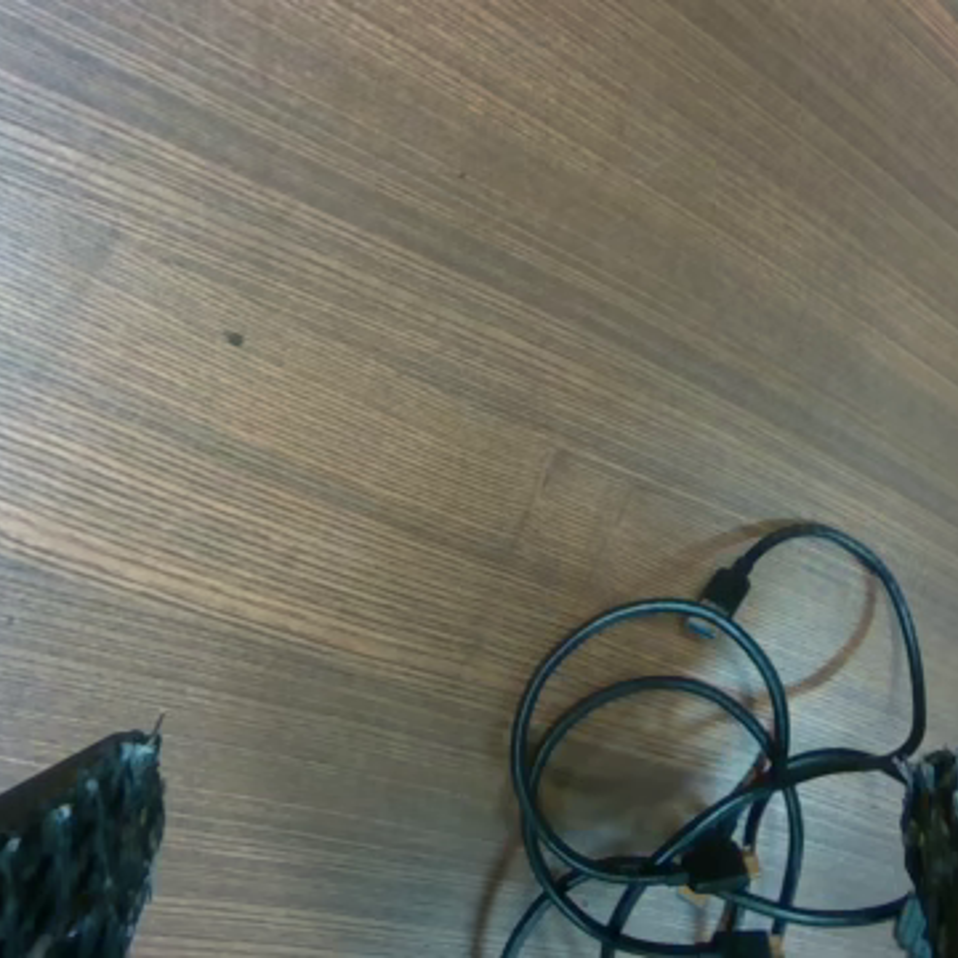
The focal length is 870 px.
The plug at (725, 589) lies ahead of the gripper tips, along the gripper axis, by 9.4 inches.
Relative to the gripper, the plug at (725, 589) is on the right.
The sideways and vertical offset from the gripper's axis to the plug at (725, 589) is 2.9 inches right and 5.1 inches down.
